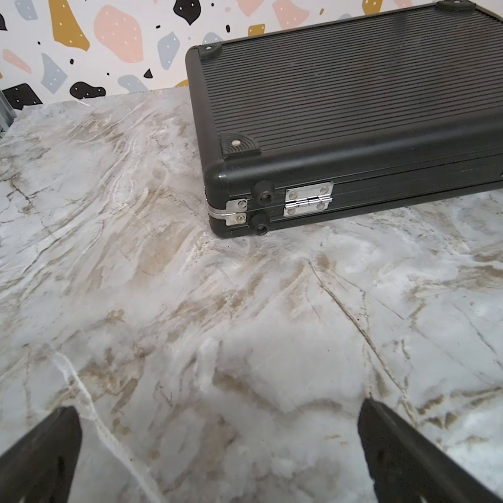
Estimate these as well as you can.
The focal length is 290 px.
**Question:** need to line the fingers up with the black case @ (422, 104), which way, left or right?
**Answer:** right

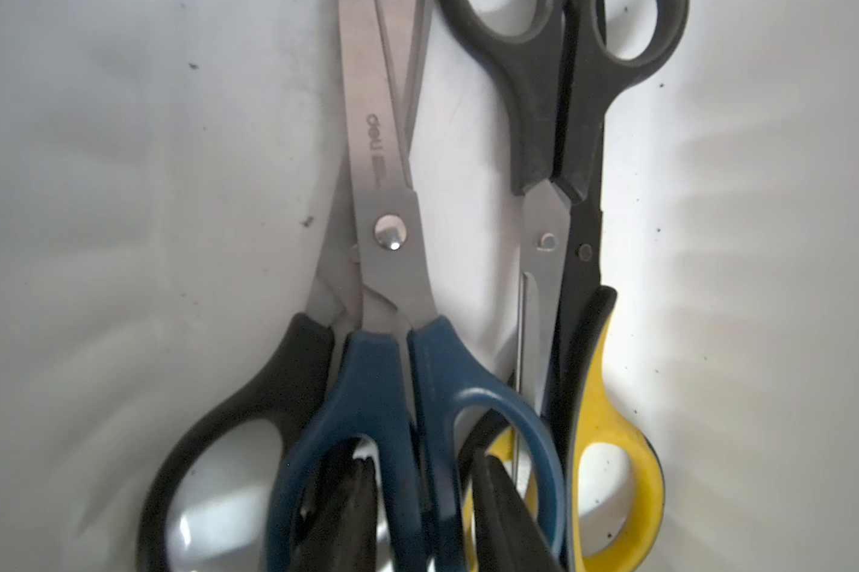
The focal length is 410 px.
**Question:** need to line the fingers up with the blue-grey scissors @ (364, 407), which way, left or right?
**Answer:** left

